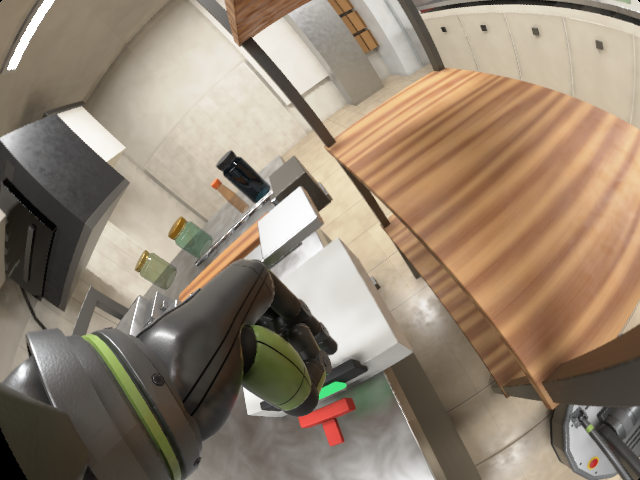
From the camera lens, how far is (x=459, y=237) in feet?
0.929

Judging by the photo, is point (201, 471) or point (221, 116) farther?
point (221, 116)

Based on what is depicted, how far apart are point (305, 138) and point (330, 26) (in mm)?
1689

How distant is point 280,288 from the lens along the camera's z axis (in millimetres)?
147

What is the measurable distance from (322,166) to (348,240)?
1159 millimetres

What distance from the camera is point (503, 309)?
202 millimetres

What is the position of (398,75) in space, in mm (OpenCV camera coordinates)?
(1193, -2501, 2920)

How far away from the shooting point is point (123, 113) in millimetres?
2266

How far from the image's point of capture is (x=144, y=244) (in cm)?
224.5

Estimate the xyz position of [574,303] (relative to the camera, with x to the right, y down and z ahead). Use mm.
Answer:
(272, 68, 145)

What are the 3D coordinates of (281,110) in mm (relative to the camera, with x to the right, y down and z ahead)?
(-541, -1819, 3008)

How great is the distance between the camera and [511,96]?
34.1 cm

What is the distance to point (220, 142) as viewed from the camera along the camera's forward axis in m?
3.018

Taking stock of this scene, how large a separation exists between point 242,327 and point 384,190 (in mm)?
382

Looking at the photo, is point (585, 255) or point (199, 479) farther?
point (199, 479)

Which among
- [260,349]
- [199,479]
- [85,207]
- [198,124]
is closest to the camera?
[260,349]

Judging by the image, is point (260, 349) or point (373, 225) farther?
point (373, 225)

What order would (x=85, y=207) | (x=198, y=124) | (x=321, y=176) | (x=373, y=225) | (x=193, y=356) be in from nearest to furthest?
(x=193, y=356), (x=85, y=207), (x=373, y=225), (x=321, y=176), (x=198, y=124)

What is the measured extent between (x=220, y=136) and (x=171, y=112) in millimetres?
839

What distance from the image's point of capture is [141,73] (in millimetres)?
2051

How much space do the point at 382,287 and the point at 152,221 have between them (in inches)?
112.80

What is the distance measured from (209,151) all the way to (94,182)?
237.2 centimetres

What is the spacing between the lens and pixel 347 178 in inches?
82.31
